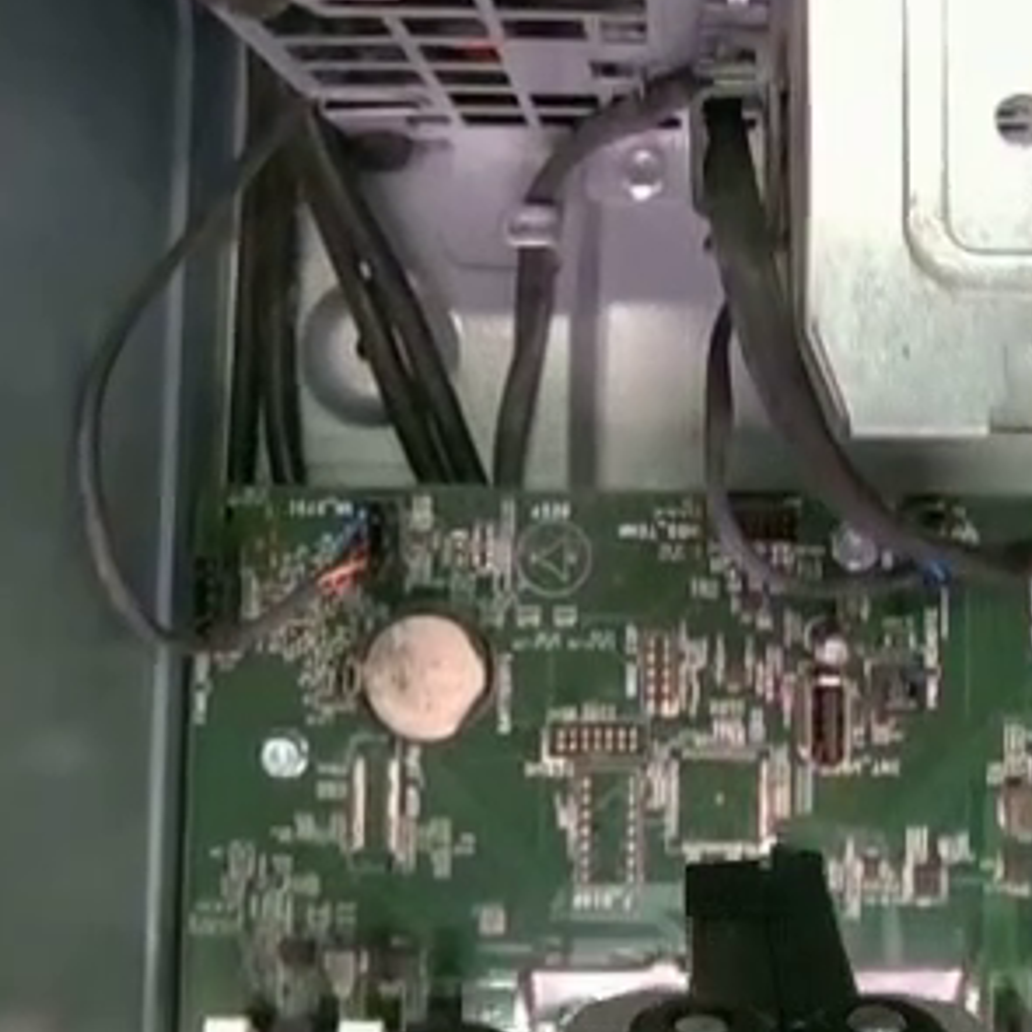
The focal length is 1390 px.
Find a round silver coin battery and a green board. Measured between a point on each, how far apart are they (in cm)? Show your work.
Round silver coin battery: pixel (425, 676), depth ≈ 22.5 cm
Green board: pixel (967, 753), depth ≈ 23.1 cm
Difference across the image ≈ 9.0 cm
Depth difference = 23.1 - 22.5 = 0.6 cm
Straight-line distance = √(difference across the image² + depth difference²) = √(9.0² + 0.6²) = 9.0 cm
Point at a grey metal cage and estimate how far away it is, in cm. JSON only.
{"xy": [1019, 159], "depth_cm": 15.5}
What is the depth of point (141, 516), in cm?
21.6
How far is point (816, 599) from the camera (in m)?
0.23
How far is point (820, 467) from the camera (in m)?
0.17
